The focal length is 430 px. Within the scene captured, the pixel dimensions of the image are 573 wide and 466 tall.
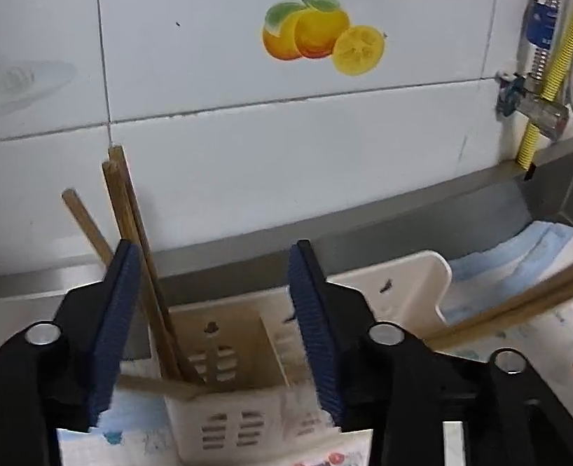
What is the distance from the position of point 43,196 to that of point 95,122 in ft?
0.211

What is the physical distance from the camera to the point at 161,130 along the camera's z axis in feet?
0.848

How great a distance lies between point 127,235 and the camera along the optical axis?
18.0 cm

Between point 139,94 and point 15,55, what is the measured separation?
7.9 cm

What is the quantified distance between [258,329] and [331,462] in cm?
14.2

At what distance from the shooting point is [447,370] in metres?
0.083

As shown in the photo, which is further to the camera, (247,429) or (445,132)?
(445,132)

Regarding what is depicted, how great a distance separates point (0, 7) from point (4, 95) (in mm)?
53

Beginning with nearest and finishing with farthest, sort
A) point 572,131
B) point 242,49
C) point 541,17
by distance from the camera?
1. point 242,49
2. point 541,17
3. point 572,131

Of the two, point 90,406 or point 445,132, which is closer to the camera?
point 90,406

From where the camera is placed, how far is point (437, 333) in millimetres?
272

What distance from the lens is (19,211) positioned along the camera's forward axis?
0.248 metres

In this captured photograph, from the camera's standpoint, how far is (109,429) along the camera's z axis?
306mm

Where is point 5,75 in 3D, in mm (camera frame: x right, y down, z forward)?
(-155, -82, 191)

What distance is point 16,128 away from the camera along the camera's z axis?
213 mm

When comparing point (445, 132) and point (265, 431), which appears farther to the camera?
point (445, 132)

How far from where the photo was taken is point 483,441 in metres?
0.069

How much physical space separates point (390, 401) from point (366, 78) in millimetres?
275

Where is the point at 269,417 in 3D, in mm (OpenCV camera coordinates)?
(-6, 111, 241)

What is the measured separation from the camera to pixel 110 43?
0.209 meters

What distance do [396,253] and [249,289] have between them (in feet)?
0.511

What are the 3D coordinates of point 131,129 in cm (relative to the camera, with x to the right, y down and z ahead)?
(-9.6, -6.3, 24.9)

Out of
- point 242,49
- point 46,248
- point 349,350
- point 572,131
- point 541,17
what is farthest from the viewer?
point 572,131
